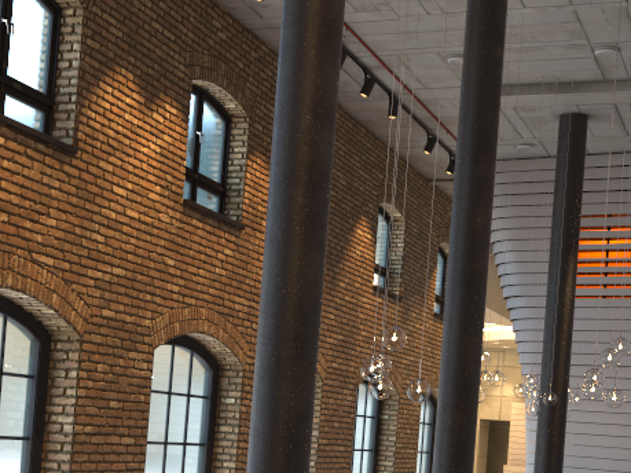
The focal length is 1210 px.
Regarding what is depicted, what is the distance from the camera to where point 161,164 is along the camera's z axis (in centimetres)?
1254

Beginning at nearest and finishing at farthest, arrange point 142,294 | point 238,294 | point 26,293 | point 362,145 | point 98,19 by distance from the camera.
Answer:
point 26,293
point 98,19
point 142,294
point 238,294
point 362,145

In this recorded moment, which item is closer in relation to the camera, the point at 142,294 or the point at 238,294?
the point at 142,294

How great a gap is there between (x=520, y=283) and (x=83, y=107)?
1056 centimetres

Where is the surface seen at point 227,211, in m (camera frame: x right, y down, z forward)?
(-1.05, -0.29, 14.52)

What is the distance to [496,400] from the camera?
4047cm

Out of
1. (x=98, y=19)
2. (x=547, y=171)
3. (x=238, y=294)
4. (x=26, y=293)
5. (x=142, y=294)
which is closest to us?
(x=26, y=293)

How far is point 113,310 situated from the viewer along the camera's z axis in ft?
38.0

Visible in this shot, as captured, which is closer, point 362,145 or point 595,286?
point 362,145

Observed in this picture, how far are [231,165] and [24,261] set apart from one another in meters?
4.78

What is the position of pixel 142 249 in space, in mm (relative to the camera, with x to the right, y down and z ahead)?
(-1740, 130, 12173)

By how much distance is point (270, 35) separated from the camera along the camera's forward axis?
48.4 ft

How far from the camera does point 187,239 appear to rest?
13130 millimetres

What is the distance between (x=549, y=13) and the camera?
1350cm

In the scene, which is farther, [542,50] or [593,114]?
[593,114]

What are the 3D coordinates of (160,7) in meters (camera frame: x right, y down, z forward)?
(-1.57, -2.28, 12.52)

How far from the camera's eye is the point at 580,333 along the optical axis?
1939cm

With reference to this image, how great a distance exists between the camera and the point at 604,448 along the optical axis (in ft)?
62.2

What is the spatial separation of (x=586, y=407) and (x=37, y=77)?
37.6 ft

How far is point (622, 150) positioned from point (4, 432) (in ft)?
38.7

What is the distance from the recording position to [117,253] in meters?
11.7

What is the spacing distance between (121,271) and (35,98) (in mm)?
1913

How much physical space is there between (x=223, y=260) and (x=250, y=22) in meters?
2.75
